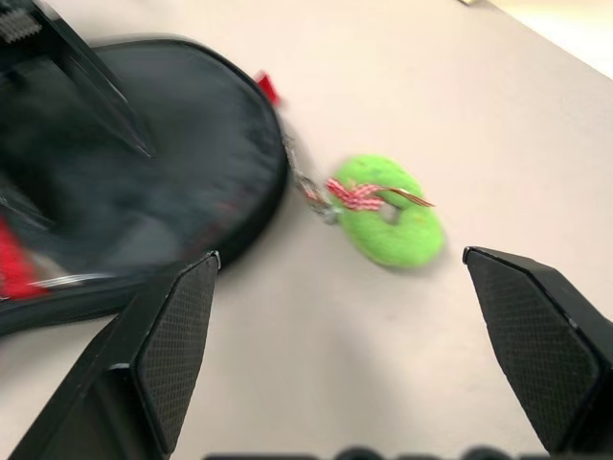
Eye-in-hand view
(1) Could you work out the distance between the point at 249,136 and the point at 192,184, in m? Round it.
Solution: They're about 0.04 metres apart.
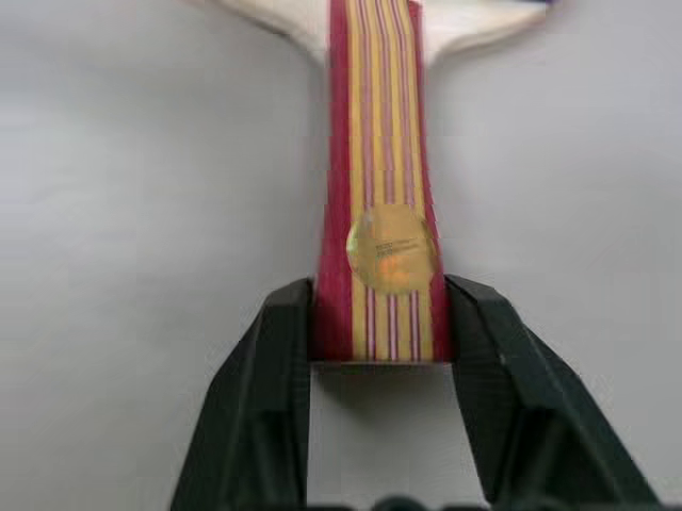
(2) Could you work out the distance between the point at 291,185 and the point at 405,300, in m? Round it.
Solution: They're about 0.04 metres apart.
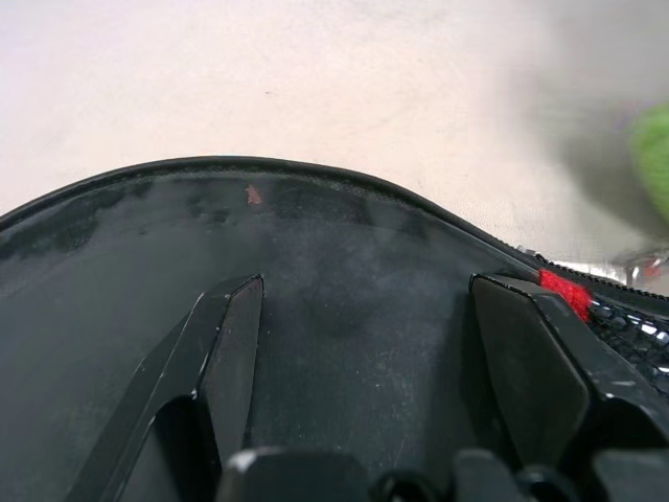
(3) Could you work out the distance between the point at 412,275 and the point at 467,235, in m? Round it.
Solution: They're about 0.02 metres apart.
